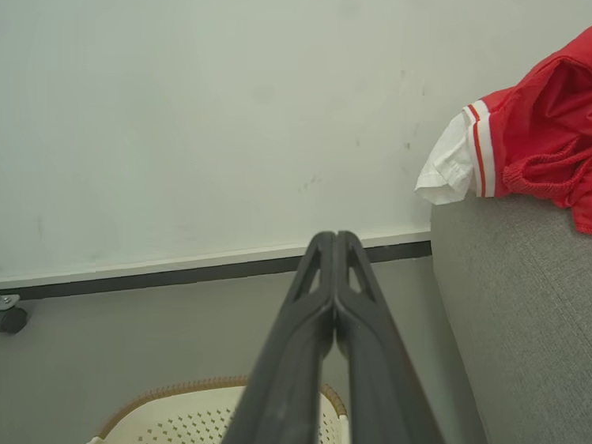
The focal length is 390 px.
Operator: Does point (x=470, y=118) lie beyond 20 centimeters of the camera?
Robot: yes
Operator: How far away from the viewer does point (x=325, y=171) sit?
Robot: approx. 69.8 centimeters
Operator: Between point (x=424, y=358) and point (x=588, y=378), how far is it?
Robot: approx. 38.5 centimeters
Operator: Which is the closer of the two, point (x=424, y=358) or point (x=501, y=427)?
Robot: point (x=501, y=427)
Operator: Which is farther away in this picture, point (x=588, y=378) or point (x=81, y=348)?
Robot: point (x=81, y=348)
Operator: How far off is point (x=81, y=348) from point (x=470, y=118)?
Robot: approx. 82.3 centimeters
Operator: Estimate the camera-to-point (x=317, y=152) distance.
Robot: approx. 68.2 centimeters
